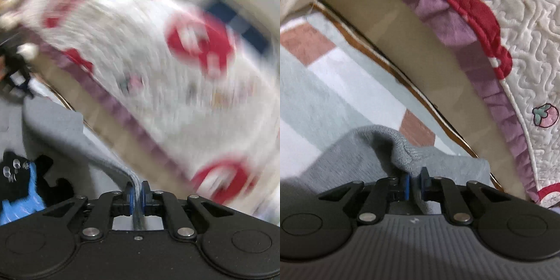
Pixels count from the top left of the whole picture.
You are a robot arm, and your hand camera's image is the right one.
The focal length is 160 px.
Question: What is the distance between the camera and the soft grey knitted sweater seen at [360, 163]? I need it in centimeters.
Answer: 12.7 cm or so.

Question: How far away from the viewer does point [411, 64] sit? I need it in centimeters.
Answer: Somewhere near 25.2 cm.

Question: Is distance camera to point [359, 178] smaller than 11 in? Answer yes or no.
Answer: yes

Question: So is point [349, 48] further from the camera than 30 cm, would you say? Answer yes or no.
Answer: no

